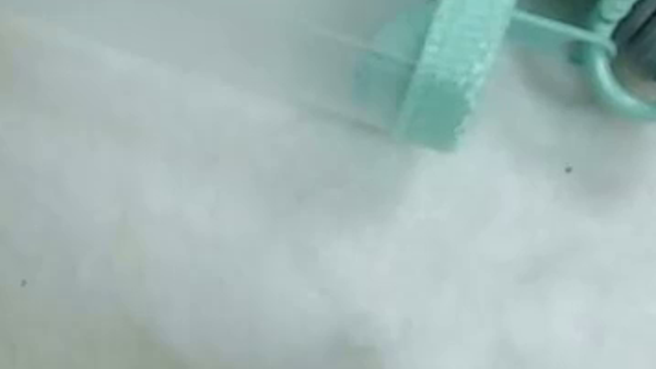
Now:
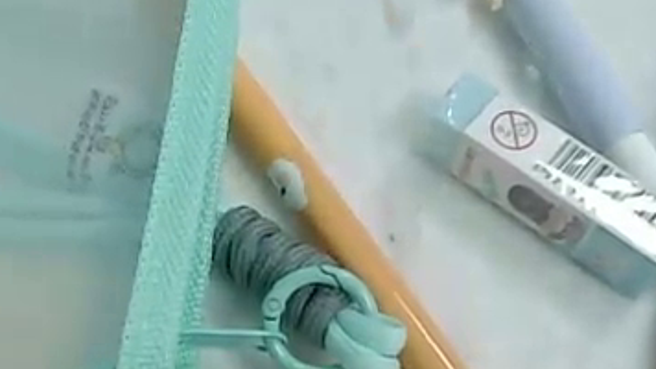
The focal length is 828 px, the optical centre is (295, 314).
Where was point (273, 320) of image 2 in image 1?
[608, 23]
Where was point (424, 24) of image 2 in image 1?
out of view
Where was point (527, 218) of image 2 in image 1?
out of view
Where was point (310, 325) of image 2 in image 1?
[652, 42]
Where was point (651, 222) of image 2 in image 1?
out of view
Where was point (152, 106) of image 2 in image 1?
out of view
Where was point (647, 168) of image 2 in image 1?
out of view
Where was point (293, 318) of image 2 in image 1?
[631, 27]
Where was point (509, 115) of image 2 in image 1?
out of view
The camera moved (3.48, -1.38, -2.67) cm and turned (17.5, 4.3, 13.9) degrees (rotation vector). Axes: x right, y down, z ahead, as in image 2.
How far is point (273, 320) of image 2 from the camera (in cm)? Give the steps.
Same point in image 1: (608, 23)
Lens distortion: small
Corrected for the turn = (608, 23) rotated by (-17.5, -4.3, -13.9) degrees = (478, 236)
Shift in x = 478 - 273 = 205 px
Pixels from centre = 478 - 295 = 183 px
Depth = (focal length * move right - pixels from centre * move ahead) / shift = (828 * 3.48 - 183 * (-2.67)) / 205 = (2881.44 - (-488.61)) / 205 = 3370.05 / 205 = 16.4 cm
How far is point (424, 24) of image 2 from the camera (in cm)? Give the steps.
Same point in image 1: out of view, so can't triangulate
Depth ≈ 21.5 cm
